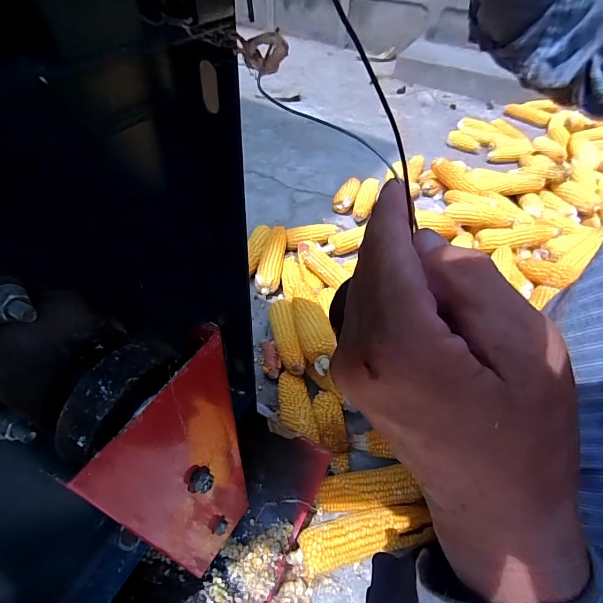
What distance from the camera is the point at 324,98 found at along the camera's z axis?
6.142ft

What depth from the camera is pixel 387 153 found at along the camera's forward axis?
1.52 meters

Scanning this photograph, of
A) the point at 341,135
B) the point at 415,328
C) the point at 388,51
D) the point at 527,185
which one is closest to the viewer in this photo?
the point at 415,328

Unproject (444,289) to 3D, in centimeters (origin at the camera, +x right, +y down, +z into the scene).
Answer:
(4.2, -0.3, 10.9)

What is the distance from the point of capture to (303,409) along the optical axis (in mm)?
594

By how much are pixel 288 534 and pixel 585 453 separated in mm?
406

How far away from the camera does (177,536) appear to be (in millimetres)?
449

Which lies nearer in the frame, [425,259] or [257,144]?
[425,259]

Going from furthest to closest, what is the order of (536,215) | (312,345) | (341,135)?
(341,135), (536,215), (312,345)

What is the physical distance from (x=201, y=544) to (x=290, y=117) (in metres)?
1.69

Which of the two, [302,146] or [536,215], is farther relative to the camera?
[302,146]

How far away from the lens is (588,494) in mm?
192

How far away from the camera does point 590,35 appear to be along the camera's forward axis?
0.752 ft

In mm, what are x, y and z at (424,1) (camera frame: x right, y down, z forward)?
(693, -1697, 2255)

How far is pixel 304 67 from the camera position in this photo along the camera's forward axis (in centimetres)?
218.0

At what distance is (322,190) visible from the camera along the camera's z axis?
1.26m

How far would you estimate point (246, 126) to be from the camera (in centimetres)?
155.7

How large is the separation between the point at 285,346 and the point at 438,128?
1.47 meters

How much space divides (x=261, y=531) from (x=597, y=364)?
0.46 metres

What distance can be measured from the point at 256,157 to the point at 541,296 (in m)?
1.03

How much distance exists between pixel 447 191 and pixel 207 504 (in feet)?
3.84

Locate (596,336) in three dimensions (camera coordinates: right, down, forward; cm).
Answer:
(16.2, 2.1, 20.1)
